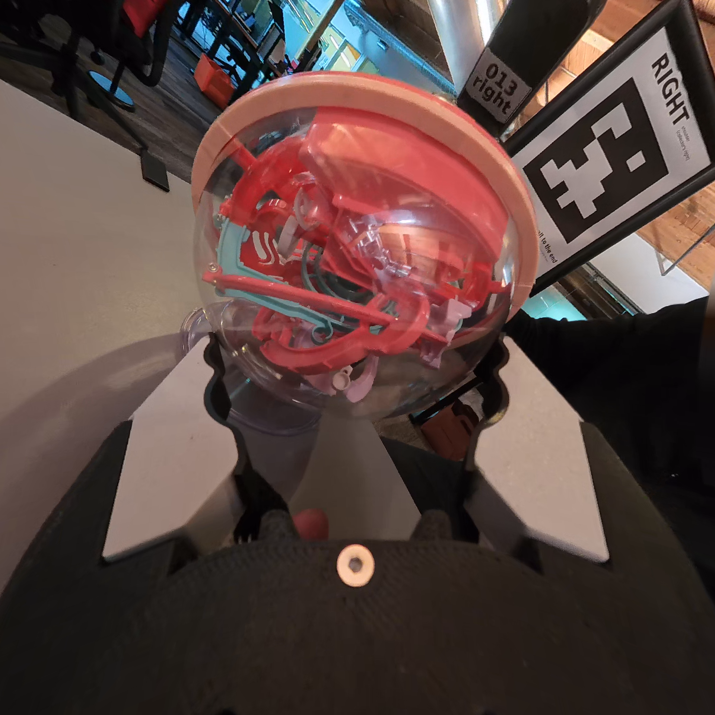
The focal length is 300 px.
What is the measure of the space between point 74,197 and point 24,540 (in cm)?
18.9

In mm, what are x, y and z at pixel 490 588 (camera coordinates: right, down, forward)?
(21, 36, 46)

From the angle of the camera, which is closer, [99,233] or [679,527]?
[99,233]

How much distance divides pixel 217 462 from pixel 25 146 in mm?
242

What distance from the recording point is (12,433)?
99 millimetres

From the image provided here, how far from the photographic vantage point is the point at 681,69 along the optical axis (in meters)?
0.389

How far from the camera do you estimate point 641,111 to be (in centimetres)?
41.4

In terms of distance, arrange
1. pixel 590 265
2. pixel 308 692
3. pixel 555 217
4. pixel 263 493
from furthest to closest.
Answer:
pixel 590 265 > pixel 555 217 > pixel 263 493 > pixel 308 692

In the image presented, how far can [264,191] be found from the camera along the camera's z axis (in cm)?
10.4

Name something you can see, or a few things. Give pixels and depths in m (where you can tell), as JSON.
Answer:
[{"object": "black-framed marker sign", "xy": [626, 155], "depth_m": 0.440}, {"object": "maze ball", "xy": [359, 247], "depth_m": 0.100}, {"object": "white table", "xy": [77, 251], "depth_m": 0.158}, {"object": "clear round stand", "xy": [193, 329]}]

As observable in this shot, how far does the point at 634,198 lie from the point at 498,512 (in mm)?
634

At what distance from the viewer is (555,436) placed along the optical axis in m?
0.077

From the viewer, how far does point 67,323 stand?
133 mm

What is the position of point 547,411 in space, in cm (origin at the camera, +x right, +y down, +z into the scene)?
(5.3, 1.5, 8.4)

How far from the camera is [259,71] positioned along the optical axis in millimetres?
3412

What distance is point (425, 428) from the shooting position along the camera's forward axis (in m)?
2.025

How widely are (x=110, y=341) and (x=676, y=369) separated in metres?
0.473

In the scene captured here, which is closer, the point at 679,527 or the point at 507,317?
the point at 507,317
